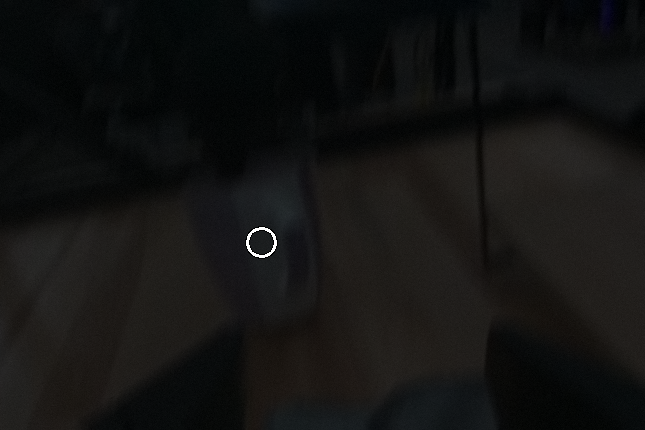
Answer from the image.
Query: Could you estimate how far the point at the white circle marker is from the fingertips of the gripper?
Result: ~27.8 centimeters
